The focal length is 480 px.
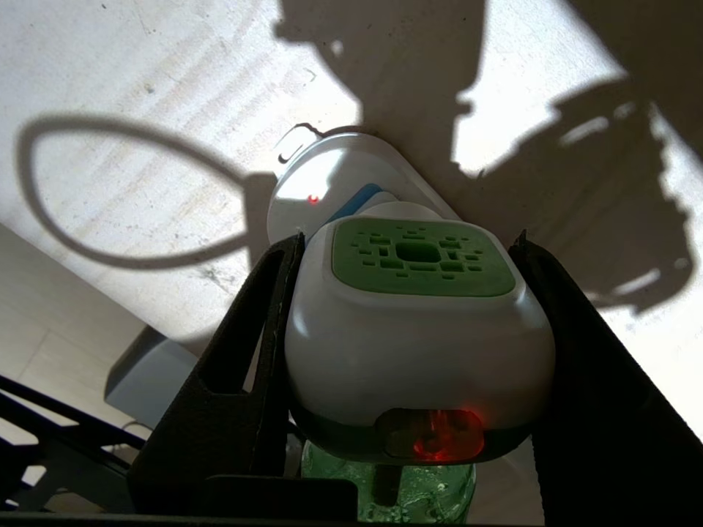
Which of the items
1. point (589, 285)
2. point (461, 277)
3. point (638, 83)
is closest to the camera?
point (461, 277)

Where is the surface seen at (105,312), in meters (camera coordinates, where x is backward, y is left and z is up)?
(-1.102, 0.565, -0.114)

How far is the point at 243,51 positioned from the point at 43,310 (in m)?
1.185

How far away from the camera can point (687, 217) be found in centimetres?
17.4

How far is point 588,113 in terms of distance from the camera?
6.34 inches

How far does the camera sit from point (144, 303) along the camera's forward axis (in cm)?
20.8

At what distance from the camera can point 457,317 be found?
0.080 meters

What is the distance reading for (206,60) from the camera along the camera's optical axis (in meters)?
0.160

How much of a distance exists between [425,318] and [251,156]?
118 mm

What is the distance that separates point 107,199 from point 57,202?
0.021 metres

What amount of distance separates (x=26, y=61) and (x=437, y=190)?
147 millimetres

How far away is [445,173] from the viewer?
0.570 ft

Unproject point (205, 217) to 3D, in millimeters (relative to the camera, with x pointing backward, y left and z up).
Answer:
(-187, 57, 18)

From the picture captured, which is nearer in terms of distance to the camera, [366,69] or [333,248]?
[333,248]

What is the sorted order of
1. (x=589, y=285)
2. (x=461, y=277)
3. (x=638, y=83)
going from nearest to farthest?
(x=461, y=277) → (x=638, y=83) → (x=589, y=285)

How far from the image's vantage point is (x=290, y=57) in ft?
0.521

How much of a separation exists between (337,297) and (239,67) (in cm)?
11.2

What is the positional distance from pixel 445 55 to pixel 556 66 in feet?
0.121

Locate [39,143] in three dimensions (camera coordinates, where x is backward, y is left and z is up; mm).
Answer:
(-176, 114, 44)

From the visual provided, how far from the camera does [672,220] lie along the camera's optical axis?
0.573ft

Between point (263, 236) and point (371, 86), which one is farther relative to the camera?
point (263, 236)

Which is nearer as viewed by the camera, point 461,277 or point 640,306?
point 461,277

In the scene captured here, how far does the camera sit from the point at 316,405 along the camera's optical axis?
8.1 centimetres
